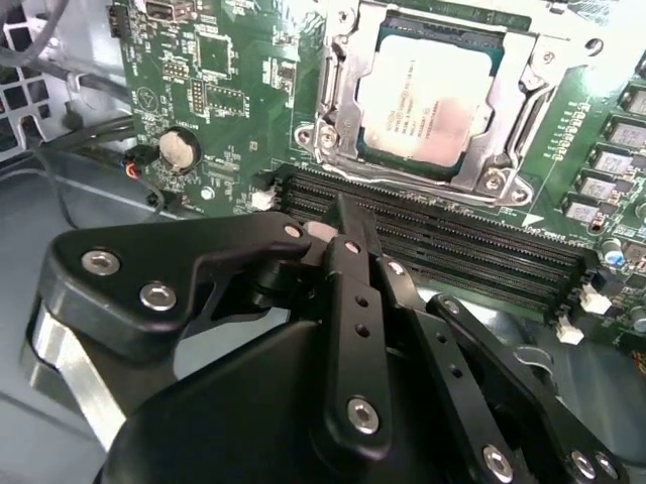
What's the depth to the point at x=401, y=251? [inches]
7.8 inches
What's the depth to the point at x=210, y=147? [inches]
8.0 inches
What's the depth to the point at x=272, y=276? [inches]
4.3 inches
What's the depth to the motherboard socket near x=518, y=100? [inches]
5.5 inches
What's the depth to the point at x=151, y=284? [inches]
2.9 inches
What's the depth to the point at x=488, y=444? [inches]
2.7 inches
